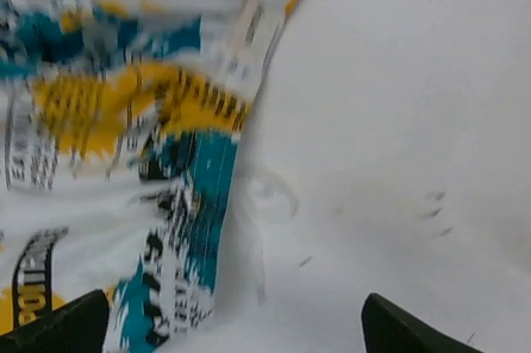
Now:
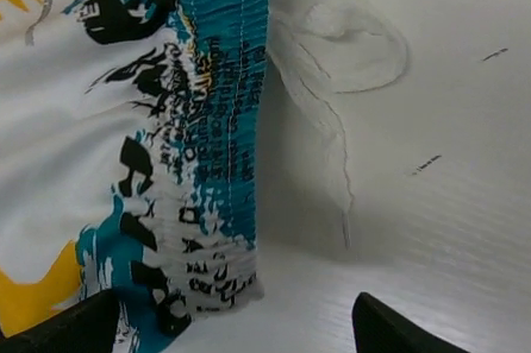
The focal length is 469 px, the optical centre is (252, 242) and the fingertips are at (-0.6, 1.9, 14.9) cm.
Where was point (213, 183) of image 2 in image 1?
[196, 258]
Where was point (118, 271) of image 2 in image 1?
[134, 306]
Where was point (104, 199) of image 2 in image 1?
[133, 263]
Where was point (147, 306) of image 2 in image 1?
[148, 327]
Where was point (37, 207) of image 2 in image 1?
[96, 262]
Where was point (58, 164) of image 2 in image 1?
[110, 242]
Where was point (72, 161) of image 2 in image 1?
[120, 239]
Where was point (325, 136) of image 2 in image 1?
[252, 240]
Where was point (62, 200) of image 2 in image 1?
[111, 259]
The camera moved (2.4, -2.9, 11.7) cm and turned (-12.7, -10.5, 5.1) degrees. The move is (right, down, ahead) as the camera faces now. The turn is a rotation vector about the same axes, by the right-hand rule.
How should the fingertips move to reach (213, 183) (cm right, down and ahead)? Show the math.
Match in image 1: (196, 258)
Lens distortion: small
With the camera's turn undone = (196, 258) rotated by (12.7, 10.5, -5.1) degrees = (279, 154)
Shift in x = 279 - 213 = 66 px
Pixels from centre = 279 - 252 = 27 px
Depth = (focal length * move right - pixels from centre * move ahead) / shift = (469 * 2.4 - 27 * 11.7) / 66 = (1125.6 - 315.9) / 66 = 809.7 / 66 = 12.3 cm
Right of the camera = (x - centre x) * depth / focal length = (213 - 252) * 12.3 / 469 = -1.0 cm
Down from the camera = (y - centre y) * depth / focal length = (183 - 242) * 12.3 / 469 = -1.5 cm
From the fingertips = (right, down, depth) - fingertips = (-1.0, -1.5, 12.3) - (-0.6, 1.9, 14.9) = (-0.4, -3.4, -2.6) cm
Between the fingers? no
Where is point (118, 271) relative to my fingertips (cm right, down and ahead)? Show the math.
Match in image 1: (134, 306)
Lens distortion: small
With the camera's turn undone = (134, 306) rotated by (12.7, 10.5, -5.1) degrees = (224, 207)
Shift in x = 224 - 118 = 106 px
Pixels from centre = 224 - 252 = -28 px
Depth = (focal length * move right - pixels from centre * move ahead) / shift = (469 * 2.4 - (-28) * 11.7) / 106 = (1125.6 - (-327.6)) / 106 = 1453.2 / 106 = 13.7 cm
Right of the camera = (x - centre x) * depth / focal length = (118 - 252) * 13.7 / 469 = -3.9 cm
Down from the camera = (y - centre y) * depth / focal length = (271 - 242) * 13.7 / 469 = 0.8 cm
From the fingertips = (right, down, depth) - fingertips = (-3.9, 0.8, 13.7) - (-0.6, 1.9, 14.9) = (-3.3, -1.1, -1.2) cm
Between the fingers? maybe
